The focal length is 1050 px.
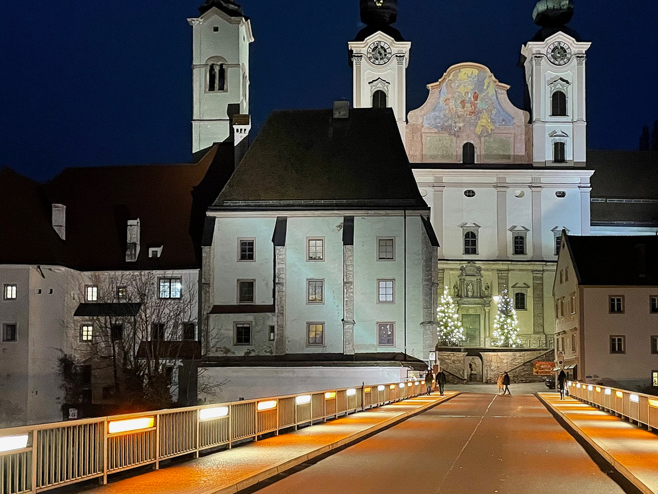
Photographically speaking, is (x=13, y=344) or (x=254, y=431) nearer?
(x=254, y=431)

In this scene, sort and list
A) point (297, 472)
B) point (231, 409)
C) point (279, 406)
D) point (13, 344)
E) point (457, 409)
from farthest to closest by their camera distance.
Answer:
point (13, 344), point (457, 409), point (279, 406), point (231, 409), point (297, 472)

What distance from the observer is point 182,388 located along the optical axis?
204 ft

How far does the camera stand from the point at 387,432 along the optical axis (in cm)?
2709

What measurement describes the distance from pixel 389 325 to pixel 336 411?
30569mm

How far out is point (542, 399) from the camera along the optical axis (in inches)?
1977

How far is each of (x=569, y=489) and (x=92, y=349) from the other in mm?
53849

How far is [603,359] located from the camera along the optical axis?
204 feet

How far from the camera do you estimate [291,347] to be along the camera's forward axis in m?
63.4

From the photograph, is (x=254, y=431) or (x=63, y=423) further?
(x=254, y=431)

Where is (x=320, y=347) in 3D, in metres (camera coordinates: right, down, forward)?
(-0.51, 6.00, 63.33)

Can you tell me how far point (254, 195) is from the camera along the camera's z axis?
66.0 meters

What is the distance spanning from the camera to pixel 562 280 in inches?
2852

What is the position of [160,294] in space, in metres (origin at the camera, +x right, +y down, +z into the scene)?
(-10.66, 3.01, 67.25)

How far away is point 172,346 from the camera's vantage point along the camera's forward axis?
64.4 m

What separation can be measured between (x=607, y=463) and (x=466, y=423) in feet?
38.4

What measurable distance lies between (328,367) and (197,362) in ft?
27.4

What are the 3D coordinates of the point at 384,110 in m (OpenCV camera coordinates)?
(3.70, -9.11, 70.29)

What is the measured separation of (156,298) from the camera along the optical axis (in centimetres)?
6695

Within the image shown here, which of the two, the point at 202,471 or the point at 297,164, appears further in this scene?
the point at 297,164

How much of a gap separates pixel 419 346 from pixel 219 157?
77.2ft

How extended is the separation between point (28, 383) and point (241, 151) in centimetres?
2531

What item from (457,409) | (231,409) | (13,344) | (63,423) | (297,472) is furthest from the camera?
(13,344)
